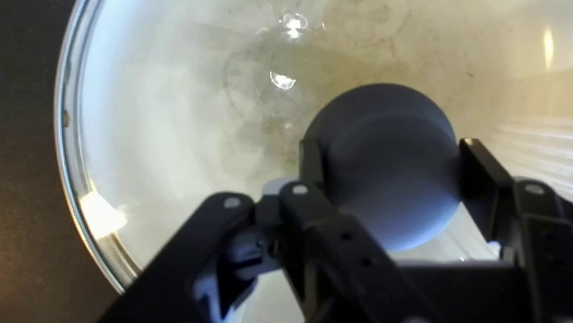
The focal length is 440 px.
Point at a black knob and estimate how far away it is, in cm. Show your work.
Pixel: (387, 172)
Opposite edges: (326, 106), (453, 213)
Size in pixels = √((453 − 326)² + (213 − 106)²) = 166 px
Actual size ≈ 6.1 cm
Depth = focal length × actual size / size in pixels = 440 × 6.1 / 166 = 16.2 cm
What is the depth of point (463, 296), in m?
0.088
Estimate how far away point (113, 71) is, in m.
0.220
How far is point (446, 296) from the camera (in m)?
0.088
